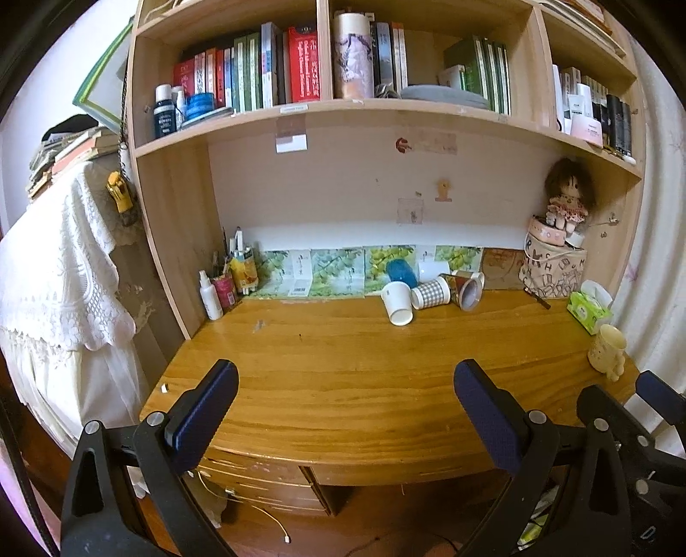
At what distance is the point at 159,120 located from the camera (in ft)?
1.132

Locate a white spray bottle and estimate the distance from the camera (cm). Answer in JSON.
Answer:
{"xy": [210, 296], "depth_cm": 59.3}

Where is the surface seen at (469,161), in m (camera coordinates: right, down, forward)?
(0.332, -0.331, 0.579)

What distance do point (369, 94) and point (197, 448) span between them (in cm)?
43.9

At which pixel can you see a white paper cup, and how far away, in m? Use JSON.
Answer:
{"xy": [397, 302], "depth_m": 0.564}

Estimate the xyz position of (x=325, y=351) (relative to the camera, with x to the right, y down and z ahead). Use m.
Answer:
(-0.036, 0.129, 0.517)

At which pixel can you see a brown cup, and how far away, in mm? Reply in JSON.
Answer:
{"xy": [465, 289], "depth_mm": 610}

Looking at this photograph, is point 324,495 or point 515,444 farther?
point 324,495

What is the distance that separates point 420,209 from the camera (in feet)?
2.166

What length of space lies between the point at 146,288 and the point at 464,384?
2.009 ft

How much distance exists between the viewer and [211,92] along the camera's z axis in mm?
389

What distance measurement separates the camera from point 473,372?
0.305 ft

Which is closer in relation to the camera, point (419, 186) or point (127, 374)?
point (127, 374)

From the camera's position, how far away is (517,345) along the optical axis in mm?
480

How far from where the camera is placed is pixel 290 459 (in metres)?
0.315

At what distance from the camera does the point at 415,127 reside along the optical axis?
1.802 feet

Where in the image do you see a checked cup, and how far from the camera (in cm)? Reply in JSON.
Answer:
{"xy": [431, 292], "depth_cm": 59.6}

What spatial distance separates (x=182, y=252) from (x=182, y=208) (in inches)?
4.09

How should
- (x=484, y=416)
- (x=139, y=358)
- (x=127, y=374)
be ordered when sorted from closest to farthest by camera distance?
(x=484, y=416) → (x=127, y=374) → (x=139, y=358)

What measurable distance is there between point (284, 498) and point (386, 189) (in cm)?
85.6

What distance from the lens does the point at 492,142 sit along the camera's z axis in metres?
0.543
